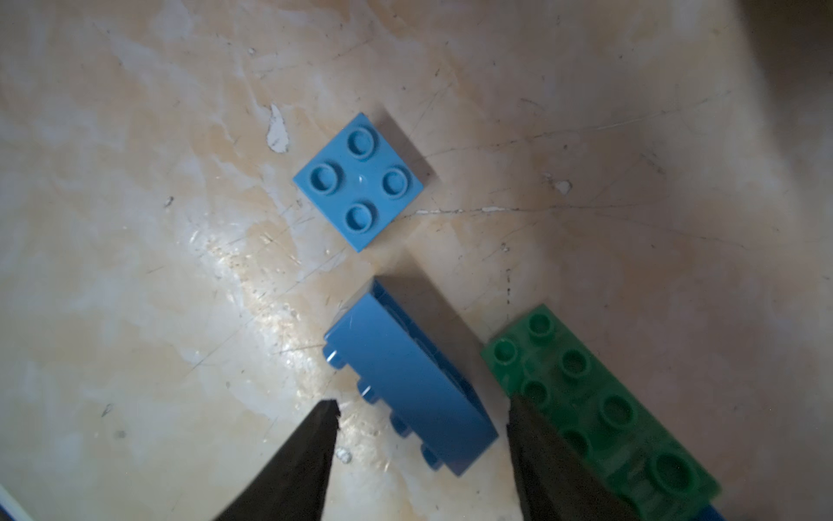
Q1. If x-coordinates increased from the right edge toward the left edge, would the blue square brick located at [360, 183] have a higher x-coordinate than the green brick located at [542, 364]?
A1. Yes

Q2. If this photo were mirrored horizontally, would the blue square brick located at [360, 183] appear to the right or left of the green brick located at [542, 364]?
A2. Right

